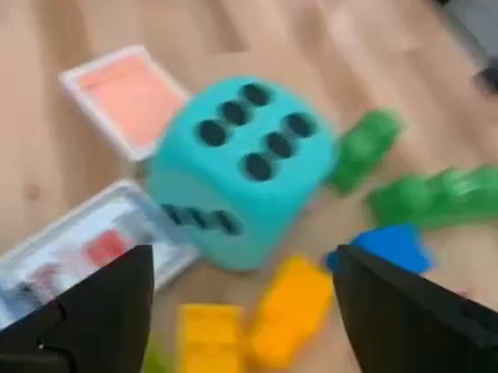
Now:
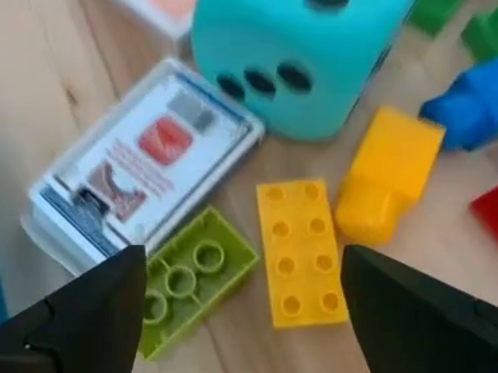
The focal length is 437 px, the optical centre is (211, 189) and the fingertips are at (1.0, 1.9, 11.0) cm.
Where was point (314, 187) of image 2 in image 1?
[230, 314]
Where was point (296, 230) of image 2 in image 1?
[209, 351]
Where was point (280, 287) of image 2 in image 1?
out of view
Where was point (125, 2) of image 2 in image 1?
[96, 122]
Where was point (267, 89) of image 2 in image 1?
[203, 225]
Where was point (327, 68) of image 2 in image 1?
[252, 221]
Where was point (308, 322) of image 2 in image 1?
out of view
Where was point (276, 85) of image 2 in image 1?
[210, 224]
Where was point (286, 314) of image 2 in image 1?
out of view
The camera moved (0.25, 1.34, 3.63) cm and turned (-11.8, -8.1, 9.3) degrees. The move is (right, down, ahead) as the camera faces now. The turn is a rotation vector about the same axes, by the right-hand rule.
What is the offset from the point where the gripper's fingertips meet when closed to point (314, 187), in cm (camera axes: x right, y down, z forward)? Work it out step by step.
In image 1: (230, 314)
Lens distortion: small
Corrected for the turn = (230, 314) rotated by (11.8, 8.1, -9.3) degrees = (303, 213)
Shift in y = 213 - 187 = 26 px
Pixels from centre = 213 - 189 = 24 px
Depth = (focal length · move down - pixels from centre · move ahead) / shift = (437 · 1.34 - 24 · 3.63) / 26 = (585.58 - 87.12) / 26 = 498.46 / 26 = 19.2 cm
Right of the camera = (x - centre x) · depth / focal length = (314 - 211) · 19.2 / 437 = 4.5 cm
Down from the camera = (y - centre y) · depth / focal length = (187 - 189) · 19.2 / 437 = -0.1 cm
From the fingertips = (right, down, depth) - fingertips = (4.5, -0.1, 19.2) - (1.0, 1.9, 11.0) = (3.5, -2.0, 8.2) cm
Is that point where the fingertips would close? no
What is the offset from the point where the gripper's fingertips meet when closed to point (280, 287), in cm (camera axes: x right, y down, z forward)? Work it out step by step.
In image 1: out of view, so can't triangulate
Estimated depth ≈ 18.4 cm
Right of the camera = (x - centre x) · depth / focal length = (280 - 211) · 18.4 / 437 = 2.9 cm
Down from the camera = (y - centre y) · depth / focal length = (287 - 189) · 18.4 / 437 = 4.1 cm
From the fingertips = (right, down, depth) - fingertips = (2.9, 4.1, 18.4) - (1.0, 1.9, 11.0) = (1.9, 2.2, 7.4) cm
Is that point where the fingertips would close? no
